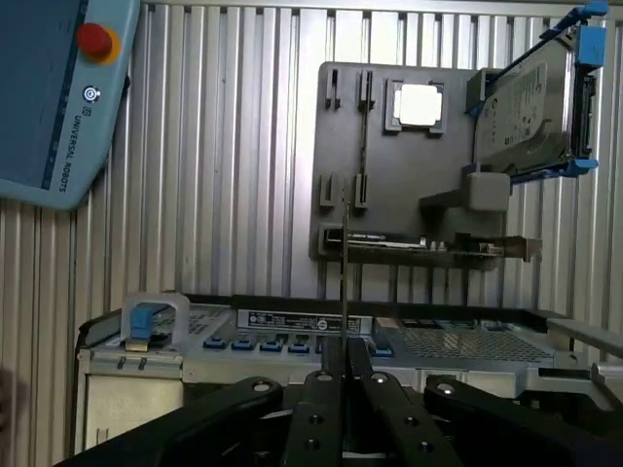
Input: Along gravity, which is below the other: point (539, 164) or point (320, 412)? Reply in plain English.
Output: It's point (539, 164).
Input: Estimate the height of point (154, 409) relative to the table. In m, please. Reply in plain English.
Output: It's 0.162 m up.
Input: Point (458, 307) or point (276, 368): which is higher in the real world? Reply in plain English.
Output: Point (276, 368) is higher.
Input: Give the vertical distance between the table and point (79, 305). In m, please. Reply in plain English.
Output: Its height is 0.000 m.
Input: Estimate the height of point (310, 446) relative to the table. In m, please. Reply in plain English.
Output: Its height is 0.344 m.
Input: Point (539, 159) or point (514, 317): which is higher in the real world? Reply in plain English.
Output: It's point (539, 159).
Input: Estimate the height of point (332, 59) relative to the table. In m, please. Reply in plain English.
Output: Its height is 0.000 m.
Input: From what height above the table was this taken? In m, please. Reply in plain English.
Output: The camera is at 0.420 m.
